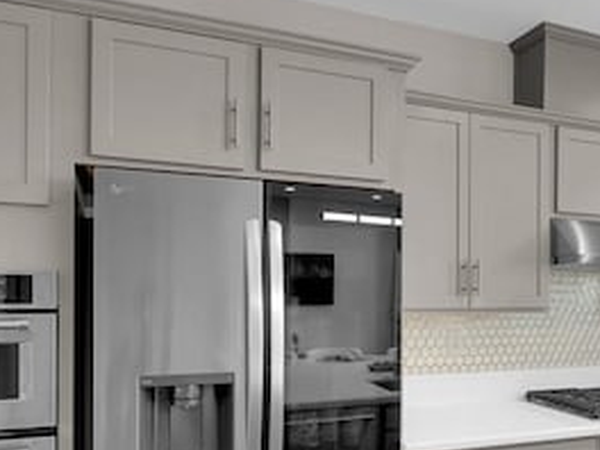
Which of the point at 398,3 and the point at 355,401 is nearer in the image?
the point at 355,401

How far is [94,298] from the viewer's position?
1873mm

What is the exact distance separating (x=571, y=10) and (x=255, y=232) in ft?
6.25

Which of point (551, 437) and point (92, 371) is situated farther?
point (551, 437)

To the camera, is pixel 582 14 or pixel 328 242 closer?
pixel 328 242

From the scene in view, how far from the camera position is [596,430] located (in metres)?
2.45

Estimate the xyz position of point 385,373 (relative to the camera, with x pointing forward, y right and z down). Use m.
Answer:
(2.07, 0.29, 0.50)

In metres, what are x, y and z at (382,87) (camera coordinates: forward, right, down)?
(2.35, 0.31, -0.48)

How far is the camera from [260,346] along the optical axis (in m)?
1.95

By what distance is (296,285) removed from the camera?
202 cm

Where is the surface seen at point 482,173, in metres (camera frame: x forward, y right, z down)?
(2.81, 0.82, -0.22)

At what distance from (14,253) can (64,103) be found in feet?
1.51

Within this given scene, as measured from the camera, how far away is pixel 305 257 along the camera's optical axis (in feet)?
6.68

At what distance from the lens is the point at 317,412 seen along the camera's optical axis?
6.56 ft

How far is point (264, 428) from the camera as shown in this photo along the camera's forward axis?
1.93 metres

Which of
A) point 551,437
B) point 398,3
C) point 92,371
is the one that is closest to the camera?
point 92,371

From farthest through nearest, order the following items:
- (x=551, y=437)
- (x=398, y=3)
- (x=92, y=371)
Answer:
(x=398, y=3) > (x=551, y=437) > (x=92, y=371)

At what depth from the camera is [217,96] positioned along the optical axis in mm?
2165

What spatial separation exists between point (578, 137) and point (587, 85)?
31 centimetres

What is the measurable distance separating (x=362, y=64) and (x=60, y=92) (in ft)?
3.19

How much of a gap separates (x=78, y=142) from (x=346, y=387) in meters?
1.09

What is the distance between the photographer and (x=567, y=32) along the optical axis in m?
3.07

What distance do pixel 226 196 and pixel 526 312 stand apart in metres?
1.75
